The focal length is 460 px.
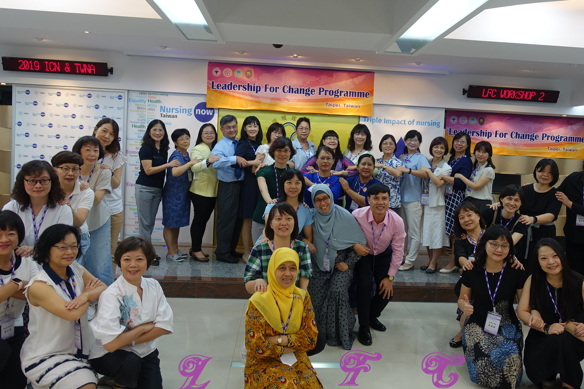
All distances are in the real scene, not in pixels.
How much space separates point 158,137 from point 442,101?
4.11m

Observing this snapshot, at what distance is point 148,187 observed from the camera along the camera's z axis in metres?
5.25

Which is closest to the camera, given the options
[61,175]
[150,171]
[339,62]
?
[61,175]

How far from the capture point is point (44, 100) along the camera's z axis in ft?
21.6

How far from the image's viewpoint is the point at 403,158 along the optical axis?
5.48 metres

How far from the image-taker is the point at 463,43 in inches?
156

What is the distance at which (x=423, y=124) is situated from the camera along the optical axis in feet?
22.0

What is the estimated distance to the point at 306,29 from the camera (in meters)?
3.50

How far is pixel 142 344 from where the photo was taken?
280 centimetres

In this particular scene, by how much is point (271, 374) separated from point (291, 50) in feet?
14.3

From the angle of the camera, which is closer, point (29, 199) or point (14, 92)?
point (29, 199)

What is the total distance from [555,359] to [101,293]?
288 centimetres

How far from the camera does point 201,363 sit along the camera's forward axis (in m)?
3.35

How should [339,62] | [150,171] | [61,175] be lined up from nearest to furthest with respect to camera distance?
[61,175], [150,171], [339,62]

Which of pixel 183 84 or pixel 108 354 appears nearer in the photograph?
pixel 108 354

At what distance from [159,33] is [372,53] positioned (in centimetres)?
278

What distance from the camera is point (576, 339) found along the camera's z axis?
2.91 metres

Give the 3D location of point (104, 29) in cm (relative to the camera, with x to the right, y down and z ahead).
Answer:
(-166, -147, 413)

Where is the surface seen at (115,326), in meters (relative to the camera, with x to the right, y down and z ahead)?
(-0.97, 0.73, 2.63)

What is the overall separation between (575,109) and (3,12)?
735cm

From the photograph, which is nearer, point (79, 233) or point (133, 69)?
point (79, 233)

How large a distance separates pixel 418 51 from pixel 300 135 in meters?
2.05

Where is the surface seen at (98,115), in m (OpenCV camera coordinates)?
(-2.71, -1.12, 6.58)
